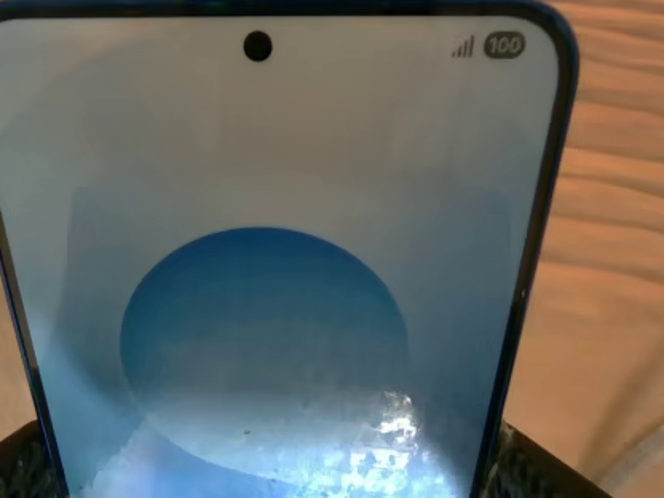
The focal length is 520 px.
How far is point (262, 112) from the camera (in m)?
0.06
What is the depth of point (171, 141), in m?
0.07
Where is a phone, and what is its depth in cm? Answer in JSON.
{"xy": [265, 163], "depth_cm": 6.6}
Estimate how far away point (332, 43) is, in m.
0.06
